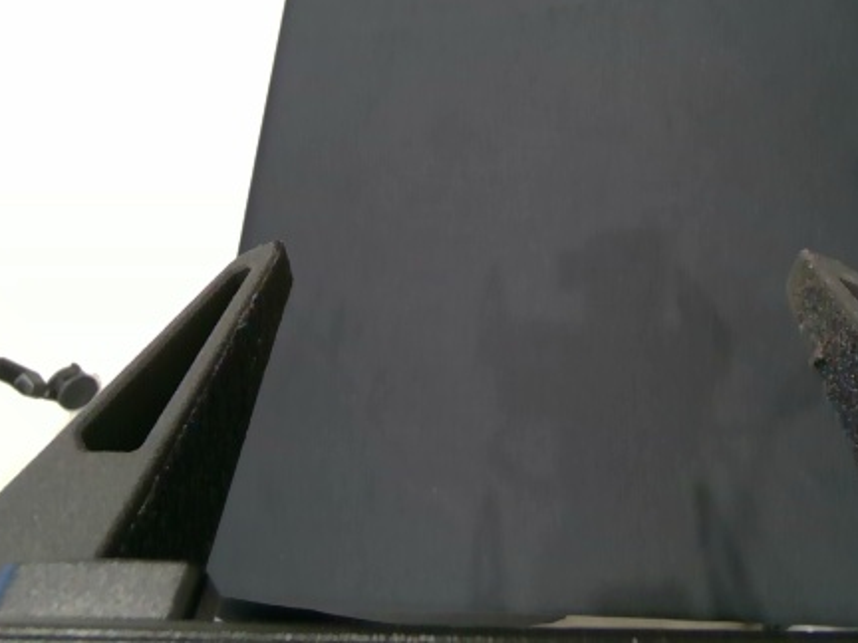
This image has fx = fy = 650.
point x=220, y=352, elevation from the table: 267 millimeters.
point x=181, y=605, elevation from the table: 286 millimeters.
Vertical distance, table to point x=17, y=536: 287 millimeters.
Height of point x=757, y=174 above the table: 0 millimeters.
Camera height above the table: 345 millimeters.
